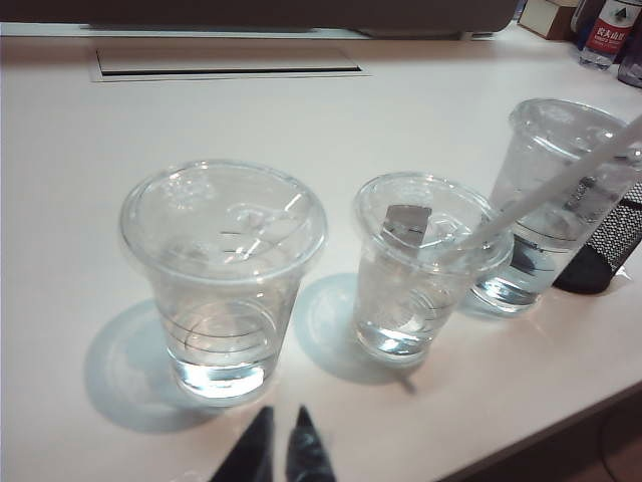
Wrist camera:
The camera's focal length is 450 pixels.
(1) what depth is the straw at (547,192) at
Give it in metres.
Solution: Approx. 0.223 m
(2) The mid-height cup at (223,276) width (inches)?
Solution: Approx. 3.4 in
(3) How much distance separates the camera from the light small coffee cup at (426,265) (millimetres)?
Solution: Approx. 238 mm
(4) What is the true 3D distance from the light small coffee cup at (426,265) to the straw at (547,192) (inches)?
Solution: Approx. 2.7 in
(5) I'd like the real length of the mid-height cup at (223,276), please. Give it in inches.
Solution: Approx. 4.9 in
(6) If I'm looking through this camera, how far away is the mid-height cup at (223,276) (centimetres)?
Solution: Approx. 19.2 cm
